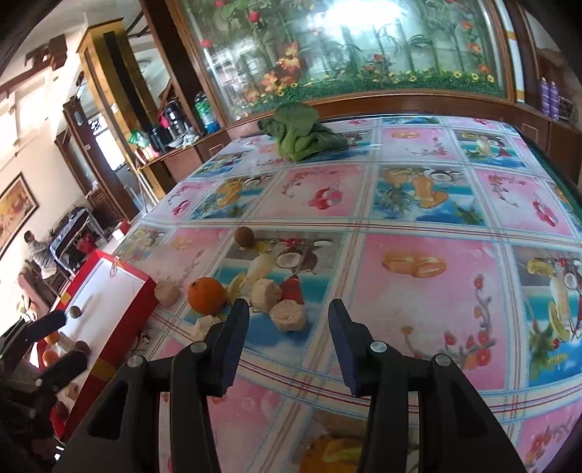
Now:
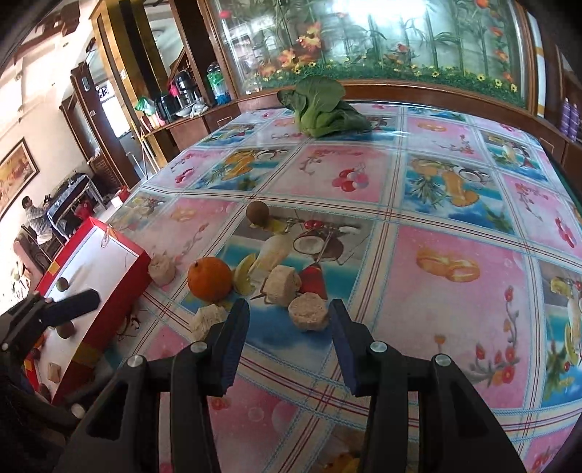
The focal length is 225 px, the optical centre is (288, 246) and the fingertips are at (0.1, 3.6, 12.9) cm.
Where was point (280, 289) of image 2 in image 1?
[262, 298]
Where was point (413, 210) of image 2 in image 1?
[381, 218]
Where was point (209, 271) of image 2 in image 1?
[205, 289]
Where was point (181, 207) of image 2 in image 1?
[179, 237]
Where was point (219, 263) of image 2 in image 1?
[213, 282]
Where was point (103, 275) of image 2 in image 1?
[113, 302]
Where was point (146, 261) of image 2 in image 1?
[151, 285]
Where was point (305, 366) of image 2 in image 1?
[287, 361]
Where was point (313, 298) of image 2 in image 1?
[290, 304]
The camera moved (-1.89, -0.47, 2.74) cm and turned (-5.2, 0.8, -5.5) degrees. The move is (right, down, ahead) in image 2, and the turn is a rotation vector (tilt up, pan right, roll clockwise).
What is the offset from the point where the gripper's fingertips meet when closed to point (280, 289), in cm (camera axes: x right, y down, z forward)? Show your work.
In image 1: (262, 298)
Lens distortion: small
Without the rotation = (262, 298) rotated by (5.2, -0.8, 5.5) degrees = (255, 274)
Parallax in x = 255 - 280 = -25 px
Pixels from centre = 255 - 288 = -33 px
Depth = (focal length * move right - pixels from centre * move ahead) / parallax = (225 * (-1.89) - (-33) * 2.74) / (-25) = (-425.25 - (-90.42)) / (-25) = -334.83 / (-25) = 13.4 cm
Right of the camera = (x - centre x) * depth / focal length = (280 - 288) * 13.4 / 225 = -0.5 cm
Down from the camera = (y - centre y) * depth / focal length = (289 - 246) * 13.4 / 225 = 2.6 cm
Offset = (right, down, depth) - fingertips = (-0.5, 2.6, 13.4) - (0.1, 3.6, 12.9) = (-0.6, -1.0, 0.5) cm
Between the fingers? maybe
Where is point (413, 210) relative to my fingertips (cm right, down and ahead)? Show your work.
In image 1: (381, 218)
Lens distortion: too large to triangulate
Depth by eye ≈ 17.1 cm
Right of the camera ≈ 10.8 cm
Down from the camera ≈ -3.1 cm
Offset = (right, down, depth) - fingertips = (10.8, -3.1, 17.1) - (0.1, 3.6, 12.9) = (10.7, -6.7, 4.2) cm
Between the fingers? no
